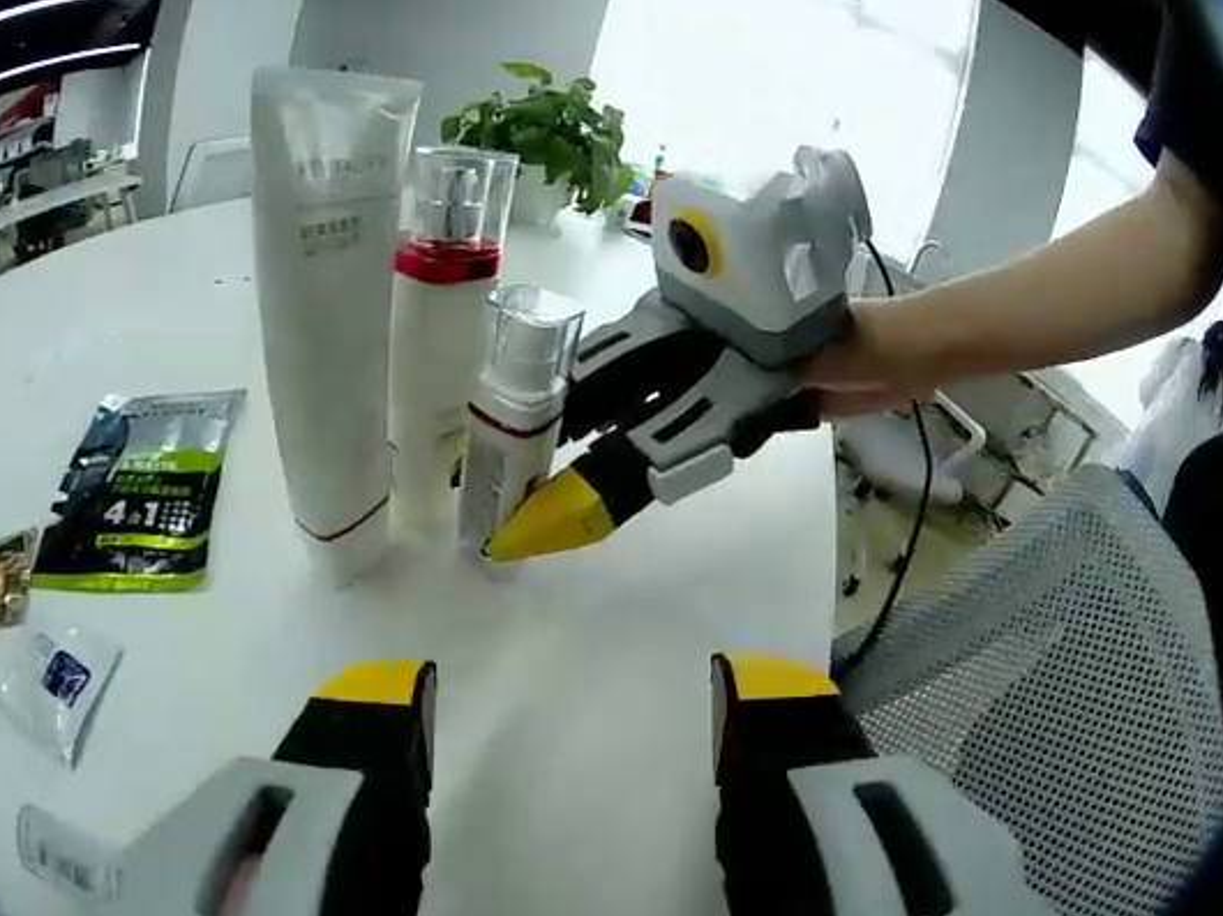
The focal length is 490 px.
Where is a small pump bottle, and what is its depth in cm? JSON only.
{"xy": [515, 416], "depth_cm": 15.9}
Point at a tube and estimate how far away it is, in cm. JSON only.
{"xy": [331, 312], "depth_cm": 12.6}
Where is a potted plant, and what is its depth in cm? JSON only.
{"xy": [552, 134], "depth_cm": 76.3}
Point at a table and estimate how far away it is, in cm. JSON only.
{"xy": [589, 601], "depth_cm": 21.2}
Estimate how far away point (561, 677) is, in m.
0.177
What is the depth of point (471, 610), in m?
0.194
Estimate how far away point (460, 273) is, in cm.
16.4
